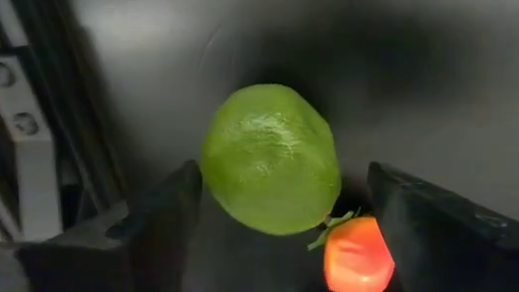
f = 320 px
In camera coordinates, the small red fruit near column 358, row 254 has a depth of 4.8 inches.
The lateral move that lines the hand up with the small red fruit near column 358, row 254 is 1.1 inches to the right.
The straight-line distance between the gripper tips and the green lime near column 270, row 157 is 0.6 inches.
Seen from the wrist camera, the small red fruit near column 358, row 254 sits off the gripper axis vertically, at 1.3 inches down.
